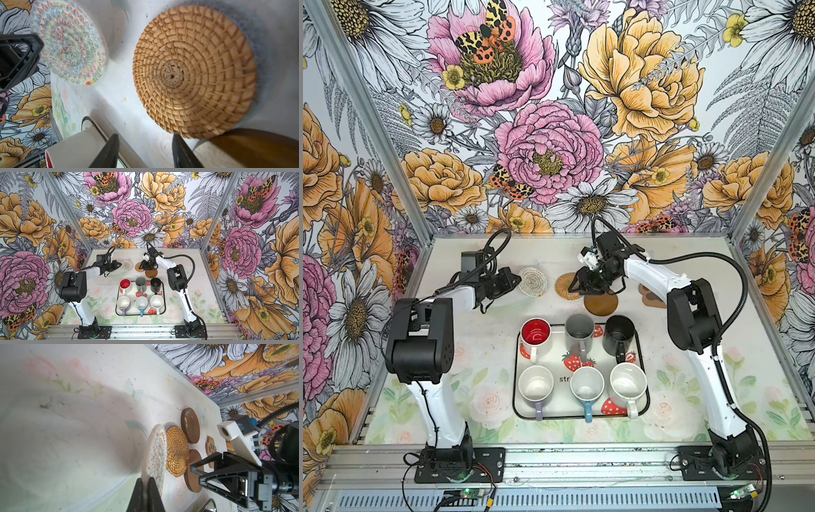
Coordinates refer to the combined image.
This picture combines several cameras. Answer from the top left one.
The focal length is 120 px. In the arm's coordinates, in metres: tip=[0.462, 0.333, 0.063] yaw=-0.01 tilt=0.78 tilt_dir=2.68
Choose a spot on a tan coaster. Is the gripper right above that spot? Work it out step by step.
Tan coaster: at (193, 72)
Spot straight below the gripper: (162, 124)
Offset right in the picture ~ 0.026 m
Offset up in the picture ~ 0.051 m
Picture right, in the arm's axes = (cos(yaw), sin(yaw)) = (cos(-0.01), sin(-0.01)) = (1.000, -0.010)
Picture up, in the arm's axes = (-sin(yaw), cos(yaw)) = (0.010, 1.000)
Move = offset right * picture right + offset up * picture up = 0.026 * (1.000, -0.010) + 0.051 * (0.010, 1.000) = (0.027, 0.051) m
Goal = tip + move = (0.462, 0.333) + (0.027, 0.051) = (0.489, 0.384) m
Distance to move = sqrt(0.027**2 + 0.051**2) = 0.058 m
Lined up (within 0.02 m)? 0.058 >= 0.02, so no
